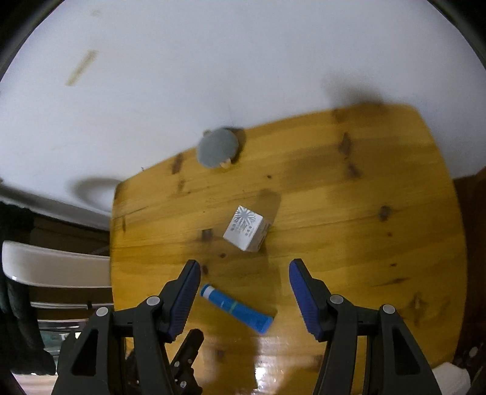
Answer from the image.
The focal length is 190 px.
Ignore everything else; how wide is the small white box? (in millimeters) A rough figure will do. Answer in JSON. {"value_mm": 46}
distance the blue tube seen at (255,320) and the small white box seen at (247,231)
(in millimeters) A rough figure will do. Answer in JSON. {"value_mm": 113}
